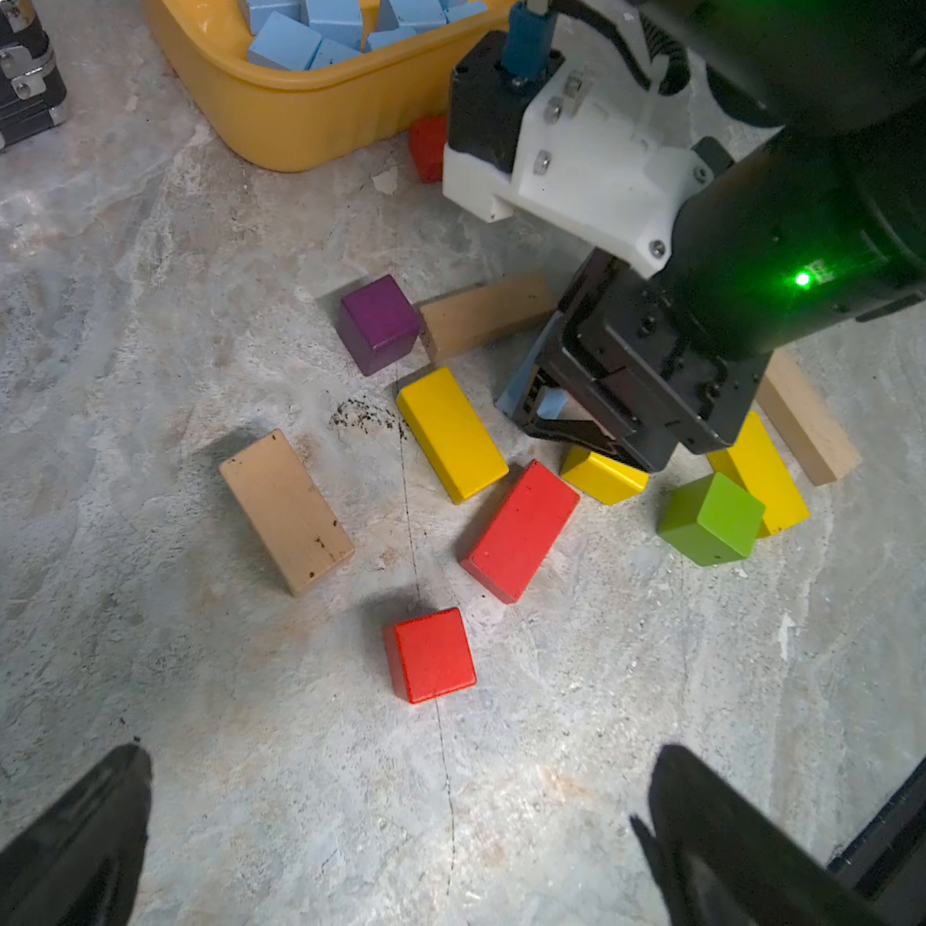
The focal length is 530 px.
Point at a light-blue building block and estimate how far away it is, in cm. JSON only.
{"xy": [285, 48], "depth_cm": 28.2}
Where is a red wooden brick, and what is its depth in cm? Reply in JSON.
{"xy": [515, 545], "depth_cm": 24.4}
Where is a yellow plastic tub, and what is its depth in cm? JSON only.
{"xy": [290, 119], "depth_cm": 25.8}
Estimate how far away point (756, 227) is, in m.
0.15
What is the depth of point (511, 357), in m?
0.29
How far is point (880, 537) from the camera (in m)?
0.30
